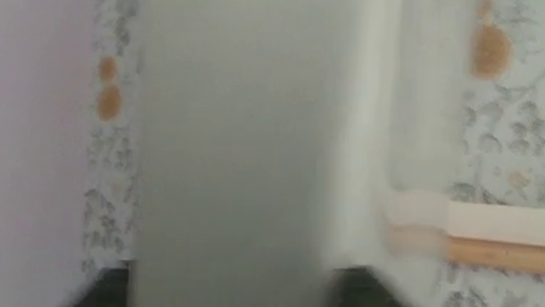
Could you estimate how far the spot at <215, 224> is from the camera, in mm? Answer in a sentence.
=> The distance between the lens and the spot at <215, 224> is 87 mm.
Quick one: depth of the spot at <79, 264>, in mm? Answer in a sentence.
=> The z-distance from the camera to the spot at <79, 264> is 692 mm.
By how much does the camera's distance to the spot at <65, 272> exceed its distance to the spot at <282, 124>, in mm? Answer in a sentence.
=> The depth offset of the spot at <65, 272> relative to the spot at <282, 124> is 589 mm.
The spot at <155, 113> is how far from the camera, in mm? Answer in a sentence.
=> The spot at <155, 113> sits 85 mm from the camera.
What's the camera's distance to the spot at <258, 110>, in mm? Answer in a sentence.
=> From the lens, the spot at <258, 110> is about 86 mm away.
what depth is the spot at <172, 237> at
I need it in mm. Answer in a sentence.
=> Along the camera's viewing axis, the spot at <172, 237> is 87 mm out.
